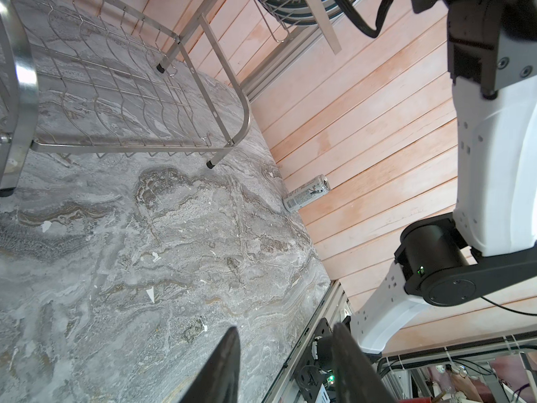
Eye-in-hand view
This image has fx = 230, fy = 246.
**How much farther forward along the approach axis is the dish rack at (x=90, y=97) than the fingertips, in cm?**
32.3 cm

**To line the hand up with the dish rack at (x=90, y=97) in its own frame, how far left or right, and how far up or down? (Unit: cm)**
Left 29.6 cm, up 7.5 cm

